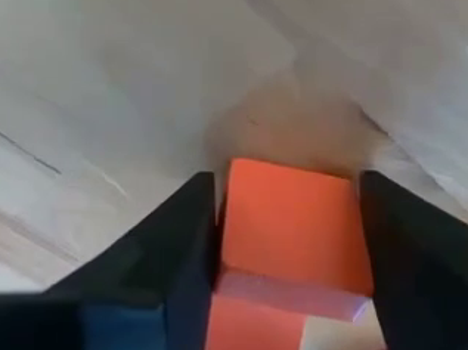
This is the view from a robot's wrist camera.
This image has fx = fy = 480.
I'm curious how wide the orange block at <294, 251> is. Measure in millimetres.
Somewhere near 28 mm.
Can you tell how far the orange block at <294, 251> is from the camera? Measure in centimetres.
It's 9.1 cm away.
